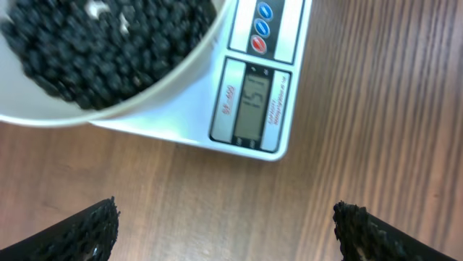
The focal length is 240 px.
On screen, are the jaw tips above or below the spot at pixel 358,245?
above
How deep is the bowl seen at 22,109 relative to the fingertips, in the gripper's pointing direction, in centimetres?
3.9 cm
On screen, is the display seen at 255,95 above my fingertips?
yes
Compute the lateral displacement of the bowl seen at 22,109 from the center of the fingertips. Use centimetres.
left: 10.5 cm
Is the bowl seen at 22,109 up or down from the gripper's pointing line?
up
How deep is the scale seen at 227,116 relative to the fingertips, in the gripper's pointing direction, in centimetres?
9.8 cm
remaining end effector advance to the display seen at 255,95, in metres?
0.109 m
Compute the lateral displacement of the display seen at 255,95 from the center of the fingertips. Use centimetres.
right: 1.9 cm
